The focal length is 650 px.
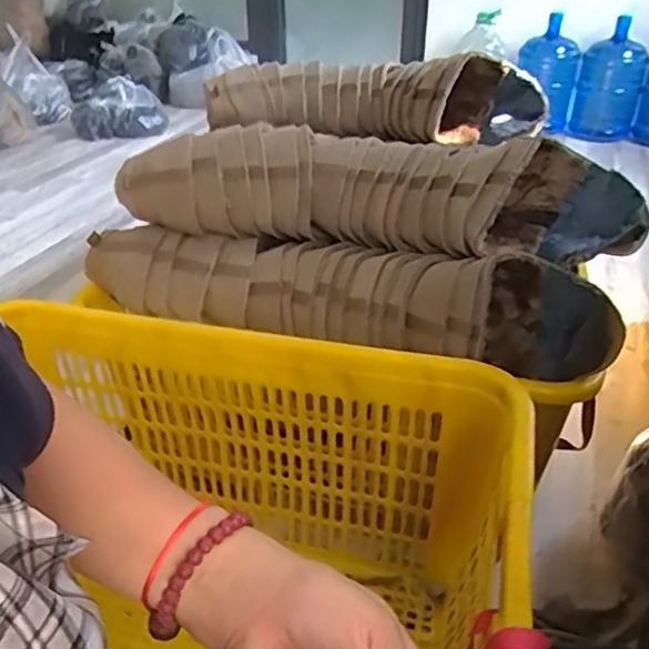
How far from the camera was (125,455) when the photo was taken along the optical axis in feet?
1.148

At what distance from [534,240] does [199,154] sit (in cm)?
48.4

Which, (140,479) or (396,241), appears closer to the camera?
(140,479)

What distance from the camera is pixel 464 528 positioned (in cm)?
88.0

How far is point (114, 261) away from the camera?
3.172 ft

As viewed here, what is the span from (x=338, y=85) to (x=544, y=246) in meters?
0.809

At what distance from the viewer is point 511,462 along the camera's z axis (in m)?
0.668

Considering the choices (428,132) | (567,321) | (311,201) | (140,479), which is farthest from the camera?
(428,132)

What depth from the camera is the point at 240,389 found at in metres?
0.887

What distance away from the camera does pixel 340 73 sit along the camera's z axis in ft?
4.837

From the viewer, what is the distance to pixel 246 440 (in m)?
0.925

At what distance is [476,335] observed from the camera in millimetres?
818

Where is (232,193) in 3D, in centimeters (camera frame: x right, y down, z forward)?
(-13.3, -18.9, 93.4)

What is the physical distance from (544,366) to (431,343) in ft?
0.463

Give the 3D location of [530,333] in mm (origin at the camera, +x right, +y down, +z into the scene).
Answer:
(263, 11, 836)

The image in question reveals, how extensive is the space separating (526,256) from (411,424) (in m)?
0.251

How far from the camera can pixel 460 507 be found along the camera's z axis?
2.868 ft

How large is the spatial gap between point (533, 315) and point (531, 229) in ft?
0.385

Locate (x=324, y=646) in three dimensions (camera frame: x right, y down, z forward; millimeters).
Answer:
(0, 144, 288)

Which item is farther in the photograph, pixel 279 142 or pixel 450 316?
pixel 279 142

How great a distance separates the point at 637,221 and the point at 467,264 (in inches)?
7.84

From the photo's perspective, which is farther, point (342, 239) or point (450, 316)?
point (342, 239)

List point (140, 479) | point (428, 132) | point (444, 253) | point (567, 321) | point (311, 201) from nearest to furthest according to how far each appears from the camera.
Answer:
point (140, 479), point (567, 321), point (444, 253), point (311, 201), point (428, 132)
